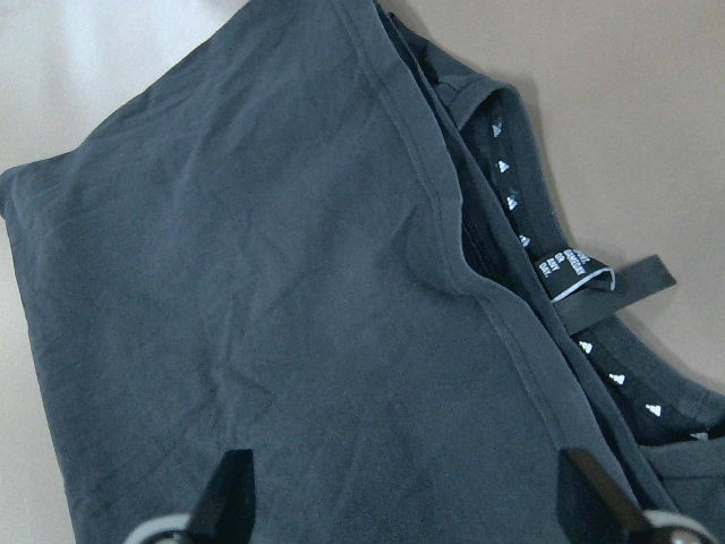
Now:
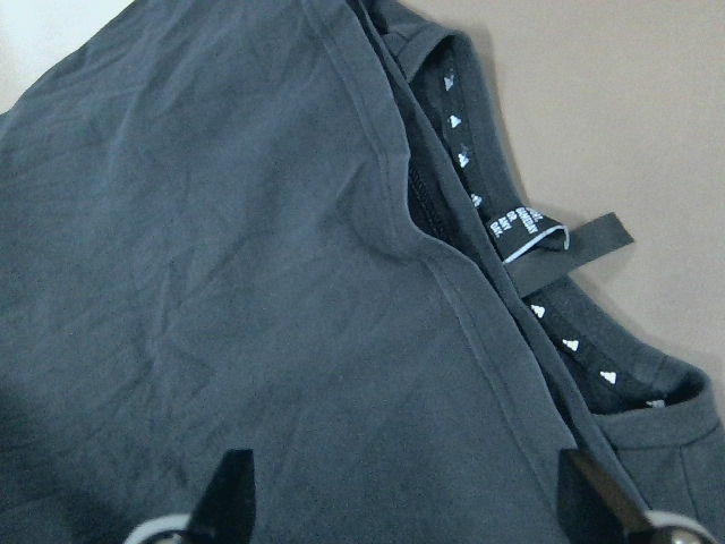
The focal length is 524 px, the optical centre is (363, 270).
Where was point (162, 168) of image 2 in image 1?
[225, 206]
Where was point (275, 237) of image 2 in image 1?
[333, 273]
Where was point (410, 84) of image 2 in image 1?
[461, 132]
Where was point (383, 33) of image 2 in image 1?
[435, 84]
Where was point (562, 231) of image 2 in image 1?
[608, 273]
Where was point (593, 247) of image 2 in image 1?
[638, 288]
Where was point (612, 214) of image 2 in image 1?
[655, 257]
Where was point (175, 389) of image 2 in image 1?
[239, 413]
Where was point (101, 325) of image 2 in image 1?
[168, 352]
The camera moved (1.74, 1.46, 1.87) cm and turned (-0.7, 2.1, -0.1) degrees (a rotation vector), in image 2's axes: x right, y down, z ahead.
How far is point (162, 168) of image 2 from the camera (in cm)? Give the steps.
Match in image 1: (225, 206)
Lens distortion: small
With the camera's turn undone = (225, 206) rotated by (0.7, -2.1, 0.1) degrees = (204, 199)
Parallax in x = 204 - 162 = 42 px
Pixels from centre = 204 - 363 = -159 px
Depth = (focal length * move right - pixels from centre * move ahead) / parallax = (524 * 1.74 - (-159) * 1.87) / 42 = (911.76 - (-297.33)) / 42 = 1209.09 / 42 = 28.8 cm
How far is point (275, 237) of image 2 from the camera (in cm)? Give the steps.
Match in image 1: (333, 273)
Lens distortion: small
With the camera's turn undone = (333, 273) rotated by (0.7, -2.1, 0.1) degrees = (314, 267)
Parallax in x = 314 - 275 = 39 px
Pixels from centre = 314 - 363 = -49 px
Depth = (focal length * move right - pixels from centre * move ahead) / parallax = (524 * 1.74 - (-49) * 1.87) / 39 = (911.76 - (-91.63)) / 39 = 1003.39 / 39 = 25.7 cm
